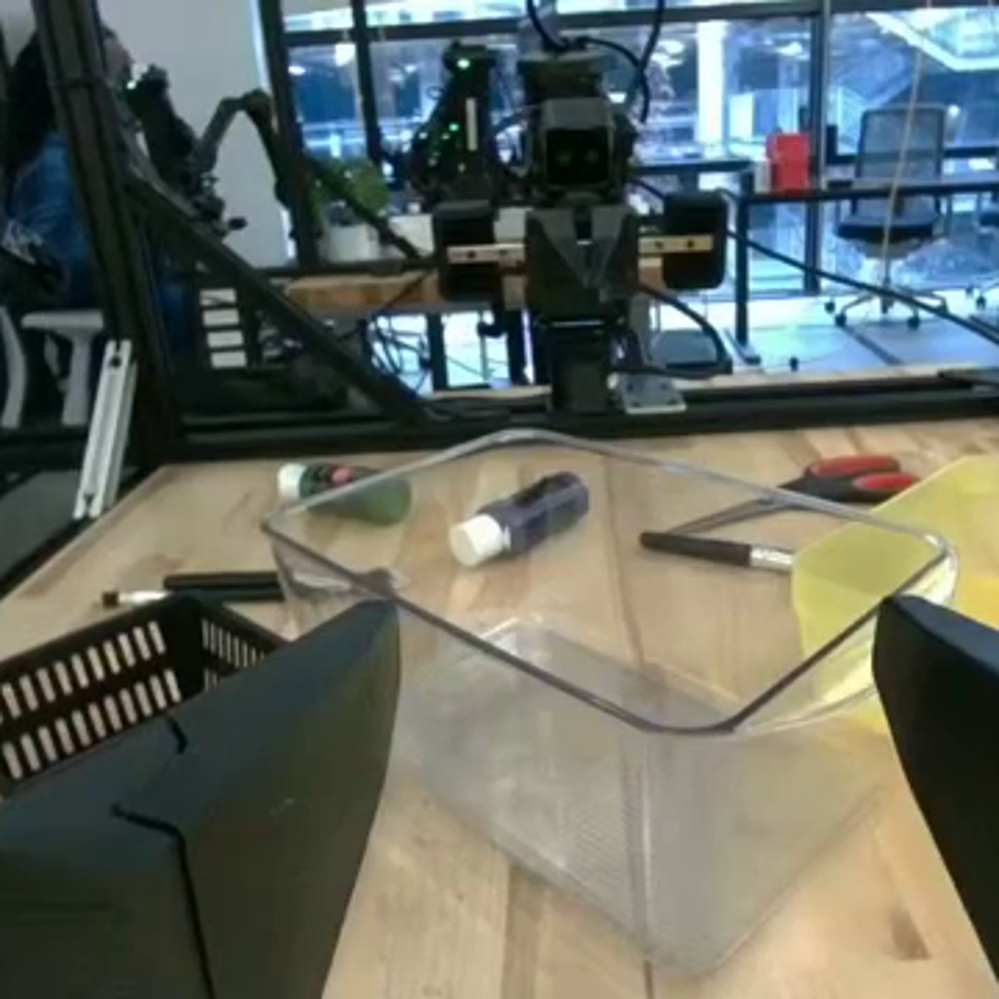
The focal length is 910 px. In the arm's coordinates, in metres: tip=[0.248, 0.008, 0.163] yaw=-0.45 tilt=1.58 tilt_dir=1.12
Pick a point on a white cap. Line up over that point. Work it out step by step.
White cap: pixel (475, 536)
Where the gripper would land: below the image
Gap right in the image ≈ -0.086 m
Gap up in the image ≈ 0.401 m
Image right, in the arm's axes = (cos(yaw), sin(yaw)) = (cos(-0.45), sin(-0.45)) = (0.900, -0.435)
Image up, in the arm's axes = (-sin(yaw), cos(yaw)) = (0.435, 0.900)
Move = gap right · image right + gap up · image up = -0.086 · (0.900, -0.435) + 0.401 · (0.435, 0.900) = (0.097, 0.398) m
Goal = tip + move = (0.248, 0.008) + (0.097, 0.398) = (0.345, 0.406) m
Distance to move = √(0.097² + 0.398²) = 0.410 m
Lined up before the move (within 0.02 m)? 0.410 ≥ 0.02, so no
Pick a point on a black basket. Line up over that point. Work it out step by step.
Black basket: pixel (26, 711)
Where the gripper would land: below the image
Gap right in the image ≈ -0.250 m
Gap up in the image ≈ 0.219 m
Image right, in the arm's axes = (cos(yaw), sin(yaw)) = (cos(-0.45), sin(-0.45)) = (0.900, -0.435)
Image up, in the arm's axes = (-sin(yaw), cos(yaw)) = (0.435, 0.900)
Move = gap right · image right + gap up · image up = -0.250 · (0.900, -0.435) + 0.219 · (0.435, 0.900) = (-0.130, 0.306) m
Goal = tip + move = (0.248, 0.008) + (-0.130, 0.306) = (0.118, 0.314) m
Distance to move = √((-0.130)² + 0.306²) = 0.332 m
Lined up before the move (within 0.02 m)? 0.332 ≥ 0.02, so no
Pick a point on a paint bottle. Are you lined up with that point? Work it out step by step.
Paint bottle: pixel (531, 514)
Where the gripper would land: below the image
Gap right in the image ≈ -0.053 m
Gap up in the image ≈ 0.422 m
Image right, in the arm's axes = (cos(yaw), sin(yaw)) = (cos(-0.45), sin(-0.45)) = (0.900, -0.435)
Image up, in the arm's axes = (-sin(yaw), cos(yaw)) = (0.435, 0.900)
Move = gap right · image right + gap up · image up = -0.053 · (0.900, -0.435) + 0.422 · (0.435, 0.900) = (0.136, 0.403) m
Goal = tip + move = (0.248, 0.008) + (0.136, 0.403) = (0.384, 0.411) m
Distance to move = √(0.136² + 0.403²) = 0.425 m
Lined up (within 0.02 m)? 0.425 ≥ 0.02, so no
